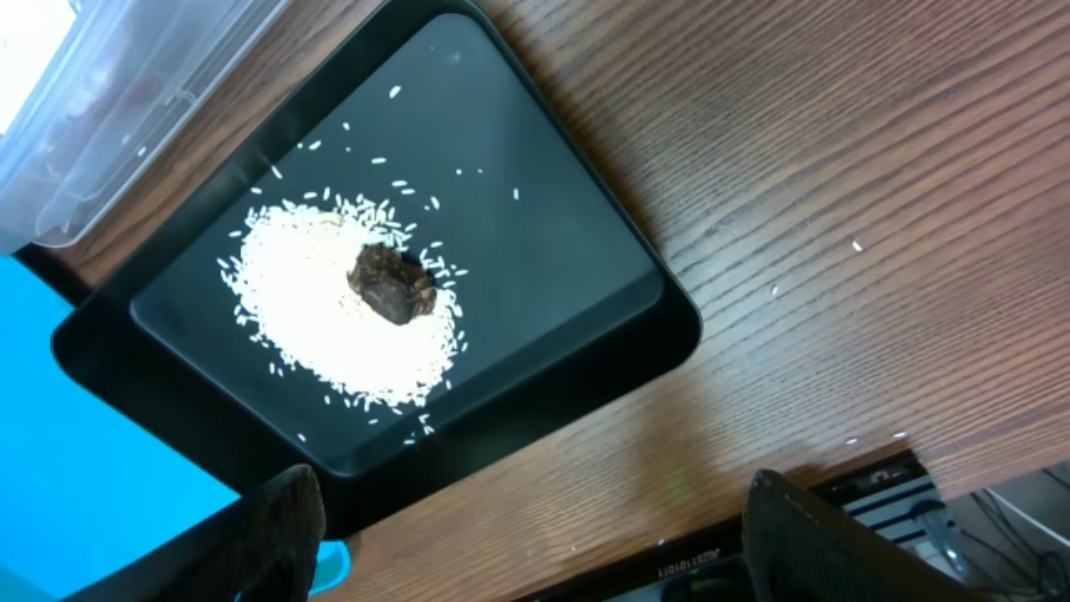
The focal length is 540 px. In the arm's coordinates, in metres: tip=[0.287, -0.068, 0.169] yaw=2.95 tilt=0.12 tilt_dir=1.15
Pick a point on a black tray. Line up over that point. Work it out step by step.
Black tray: at (580, 323)
Spot straight below the gripper: (543, 174)
Error right in the picture ≈ 0.021 m
Error up in the picture ≈ -0.081 m
Picture right, in the arm's axes = (cos(yaw), sin(yaw)) = (cos(2.95), sin(2.95)) = (-0.982, 0.190)
Picture up, in the arm's axes = (-sin(yaw), cos(yaw)) = (-0.190, -0.982)
Move = error right · picture right + error up · picture up = 0.021 · (-0.982, 0.190) + (-0.081) · (-0.190, -0.982) = (-0.005, 0.084) m
New position = tip + move = (0.287, -0.068) + (-0.005, 0.084) = (0.282, 0.016) m
Distance to move = √((-0.005)² + 0.084²) = 0.084 m
Lined up before the move (within 0.02 m)? 0.084 ≥ 0.02, so no
